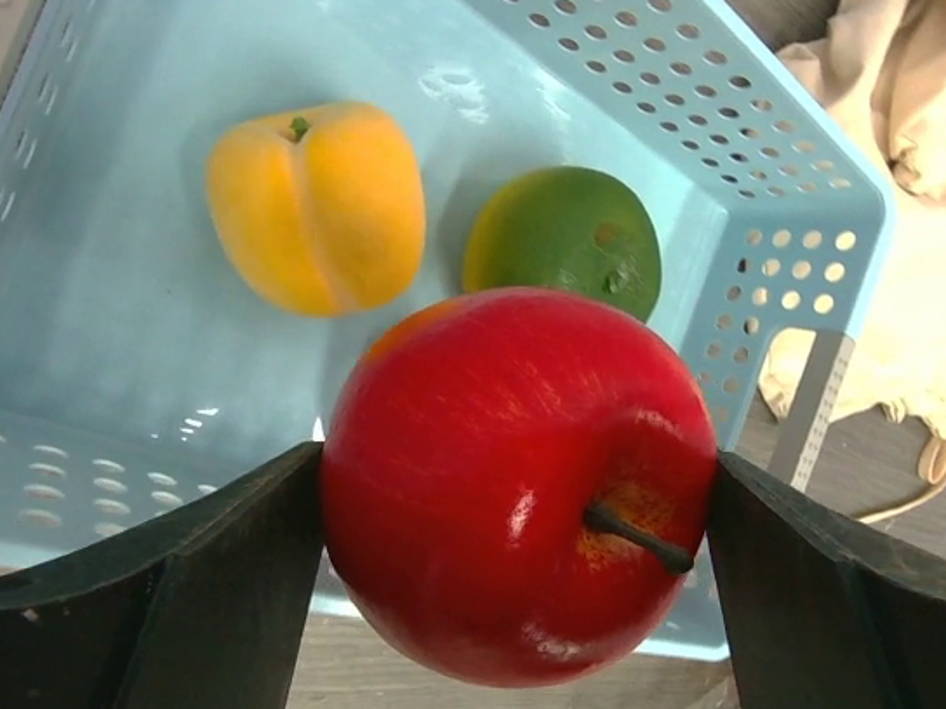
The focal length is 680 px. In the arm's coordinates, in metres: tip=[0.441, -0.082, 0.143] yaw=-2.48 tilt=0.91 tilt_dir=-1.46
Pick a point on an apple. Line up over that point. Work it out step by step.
Apple: pixel (520, 449)
Where the gripper would land: (513, 461)
Offset right in the picture ≈ -0.022 m
Offset up in the picture ≈ 0.013 m
Picture right, in the arm's axes = (cos(yaw), sin(yaw)) = (cos(-2.48), sin(-2.48)) = (-0.789, -0.614)
Picture up, in the arm's axes = (-sin(yaw), cos(yaw)) = (0.614, -0.789)
Move = offset right × picture right + offset up × picture up = -0.022 × (-0.789, -0.614) + 0.013 × (0.614, -0.789) = (0.025, 0.003) m
New position = tip + move = (0.441, -0.082) + (0.025, 0.003) = (0.466, -0.079) m
Distance to move = √(0.025² + 0.003²) = 0.025 m
Lined up before moving (within 0.02 m)? 0.025 ≥ 0.02, so no
